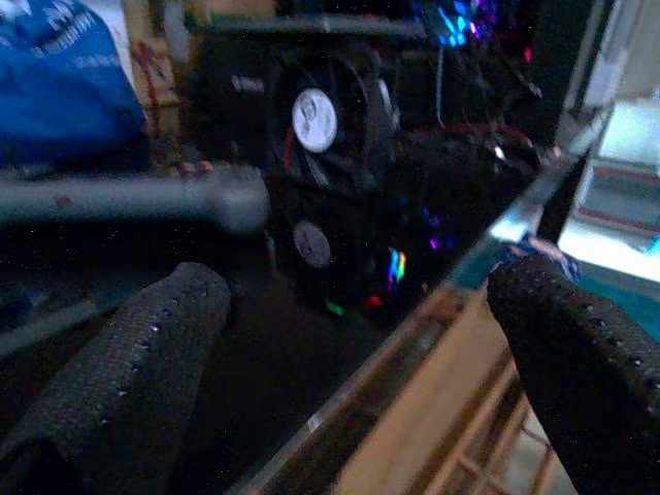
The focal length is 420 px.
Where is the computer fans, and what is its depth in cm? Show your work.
Location: (315, 119)
Endpoints: (334, 52), (334, 191)
Span in pixels = 191 - 52 = 139 px
Actual span: about 12.1 cm
Depth = focal length * actual span / span in pixels = 420 * 12.1 / 139 = 36.6 cm
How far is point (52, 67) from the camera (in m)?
0.405
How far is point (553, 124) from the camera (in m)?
0.533
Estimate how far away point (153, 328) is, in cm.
6.7
